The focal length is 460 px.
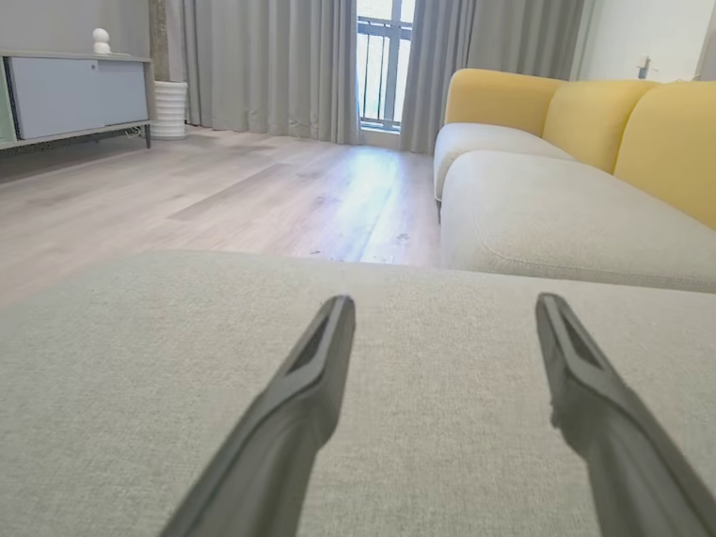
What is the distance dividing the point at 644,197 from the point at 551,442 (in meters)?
0.982

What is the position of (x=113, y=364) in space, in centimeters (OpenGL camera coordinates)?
(-15.5, -6.2, -32.4)

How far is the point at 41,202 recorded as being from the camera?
1848 mm

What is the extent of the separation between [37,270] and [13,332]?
1112 mm

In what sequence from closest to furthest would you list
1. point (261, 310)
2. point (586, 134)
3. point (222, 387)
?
point (222, 387) → point (261, 310) → point (586, 134)

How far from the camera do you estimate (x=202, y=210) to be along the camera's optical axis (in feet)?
6.166

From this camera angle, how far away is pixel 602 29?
2.641 meters

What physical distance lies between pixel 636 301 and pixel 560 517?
0.300 metres

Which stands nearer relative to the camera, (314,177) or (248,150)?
(314,177)

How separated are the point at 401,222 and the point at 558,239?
49.42 inches

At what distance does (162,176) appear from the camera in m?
2.339

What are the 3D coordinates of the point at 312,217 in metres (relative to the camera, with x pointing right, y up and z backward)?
(-0.171, 0.202, -1.881)

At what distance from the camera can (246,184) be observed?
229.2cm

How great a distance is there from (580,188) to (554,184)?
0.063m

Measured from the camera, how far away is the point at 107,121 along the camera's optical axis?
8.368 feet

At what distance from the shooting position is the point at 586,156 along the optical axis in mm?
1793

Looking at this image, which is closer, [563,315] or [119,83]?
[563,315]

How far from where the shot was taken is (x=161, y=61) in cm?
321.0

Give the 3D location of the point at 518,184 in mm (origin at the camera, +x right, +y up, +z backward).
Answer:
(363, 192, -999)

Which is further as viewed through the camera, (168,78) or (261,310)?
(168,78)

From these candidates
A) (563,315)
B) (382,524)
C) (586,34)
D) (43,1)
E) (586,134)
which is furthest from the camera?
(586,34)

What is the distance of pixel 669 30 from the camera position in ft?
5.874

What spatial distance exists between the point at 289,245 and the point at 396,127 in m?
2.577
